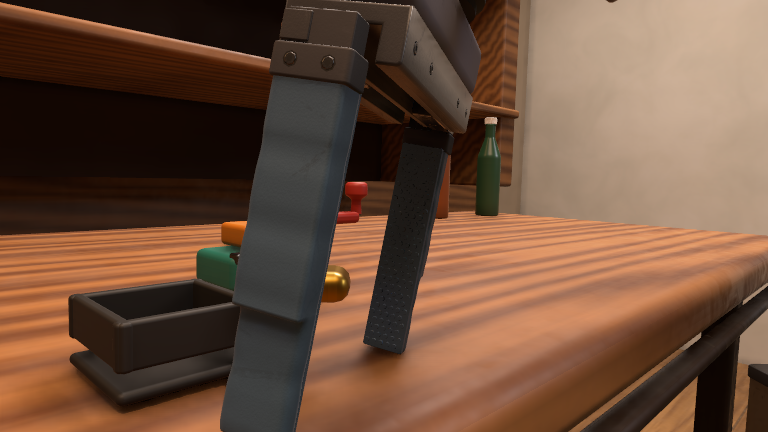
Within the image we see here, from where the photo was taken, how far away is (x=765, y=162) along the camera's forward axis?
2.774m

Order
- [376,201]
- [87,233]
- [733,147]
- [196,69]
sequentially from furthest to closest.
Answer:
[733,147] → [376,201] → [196,69] → [87,233]

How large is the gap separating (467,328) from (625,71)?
338.0cm

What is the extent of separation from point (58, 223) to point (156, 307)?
5.288ft

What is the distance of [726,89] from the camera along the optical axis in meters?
2.884

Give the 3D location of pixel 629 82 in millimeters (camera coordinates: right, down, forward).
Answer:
(1523, -828, 3237)

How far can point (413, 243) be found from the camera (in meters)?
0.298

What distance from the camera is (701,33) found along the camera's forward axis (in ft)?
9.703

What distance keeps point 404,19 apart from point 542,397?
0.714 ft

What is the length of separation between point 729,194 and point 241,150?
2643 millimetres

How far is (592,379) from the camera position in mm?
334

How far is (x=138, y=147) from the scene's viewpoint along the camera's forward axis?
156.4 centimetres

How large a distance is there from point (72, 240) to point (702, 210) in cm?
319.7

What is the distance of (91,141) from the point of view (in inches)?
57.94

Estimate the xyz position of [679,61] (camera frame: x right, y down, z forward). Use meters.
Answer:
(1.722, -0.900, 3.040)

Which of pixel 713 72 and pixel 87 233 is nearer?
pixel 87 233

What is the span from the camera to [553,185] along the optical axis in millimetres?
3611

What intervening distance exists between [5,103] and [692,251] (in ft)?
5.126

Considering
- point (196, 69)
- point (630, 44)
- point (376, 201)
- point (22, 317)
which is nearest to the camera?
point (22, 317)

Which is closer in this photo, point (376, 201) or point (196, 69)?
point (196, 69)

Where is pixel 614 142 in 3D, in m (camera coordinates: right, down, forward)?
(1.464, -0.467, 3.314)

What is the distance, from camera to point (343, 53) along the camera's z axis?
15.5 cm

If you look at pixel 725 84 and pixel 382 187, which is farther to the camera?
pixel 725 84
